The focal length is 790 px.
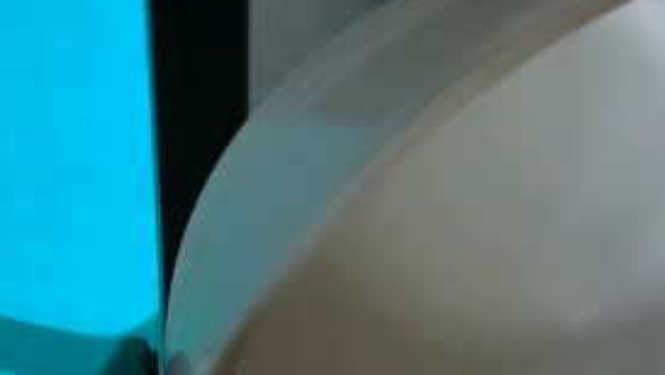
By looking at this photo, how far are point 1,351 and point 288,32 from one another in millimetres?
153

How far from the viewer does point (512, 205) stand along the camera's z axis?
0.150 metres

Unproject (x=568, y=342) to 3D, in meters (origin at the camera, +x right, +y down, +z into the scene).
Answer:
(0.041, 0.027, 0.157)

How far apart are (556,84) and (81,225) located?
151mm

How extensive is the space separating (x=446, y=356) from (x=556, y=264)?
0.084 feet

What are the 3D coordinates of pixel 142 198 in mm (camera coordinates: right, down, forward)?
(-55, 4, 228)

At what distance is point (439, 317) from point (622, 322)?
0.102 ft

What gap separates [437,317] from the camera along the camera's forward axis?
15.4 cm

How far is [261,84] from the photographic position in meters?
0.202

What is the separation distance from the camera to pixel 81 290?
250 mm

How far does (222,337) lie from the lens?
7.6cm

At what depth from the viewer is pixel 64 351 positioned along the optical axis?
25.8 centimetres

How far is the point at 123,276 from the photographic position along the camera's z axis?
244 millimetres

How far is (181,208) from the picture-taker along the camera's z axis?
0.609 ft

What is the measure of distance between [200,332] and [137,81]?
0.457ft

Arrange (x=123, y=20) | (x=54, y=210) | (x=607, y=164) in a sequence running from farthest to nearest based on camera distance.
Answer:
(x=54, y=210), (x=123, y=20), (x=607, y=164)

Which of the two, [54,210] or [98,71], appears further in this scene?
[54,210]

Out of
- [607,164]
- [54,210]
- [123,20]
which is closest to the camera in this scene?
[607,164]

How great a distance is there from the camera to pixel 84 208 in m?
0.234

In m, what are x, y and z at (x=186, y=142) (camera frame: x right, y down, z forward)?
(-0.034, -0.010, 0.182)

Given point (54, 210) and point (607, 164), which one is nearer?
point (607, 164)

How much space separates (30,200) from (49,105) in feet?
0.117
